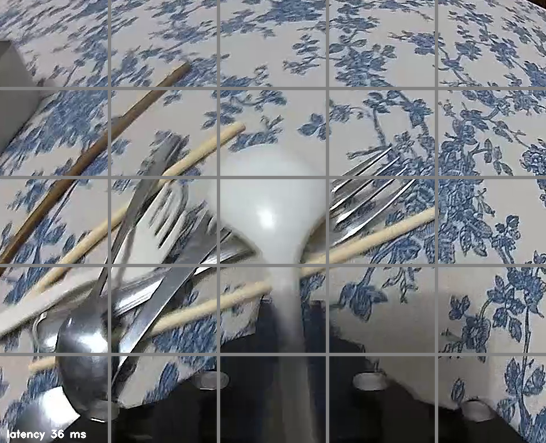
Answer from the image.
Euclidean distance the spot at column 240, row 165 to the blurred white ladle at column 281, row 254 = 0.043 m
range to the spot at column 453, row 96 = 0.201 m
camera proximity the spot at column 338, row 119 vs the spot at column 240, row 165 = The spot at column 240, row 165
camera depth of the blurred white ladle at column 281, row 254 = 0.129 m
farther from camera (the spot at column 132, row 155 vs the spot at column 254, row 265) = The spot at column 132, row 155
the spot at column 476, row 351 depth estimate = 0.118 m
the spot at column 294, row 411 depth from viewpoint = 0.102 m
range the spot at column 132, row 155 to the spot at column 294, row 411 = 0.147 m
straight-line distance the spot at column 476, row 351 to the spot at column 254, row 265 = 0.098 m
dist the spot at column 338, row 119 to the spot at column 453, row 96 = 0.088 m
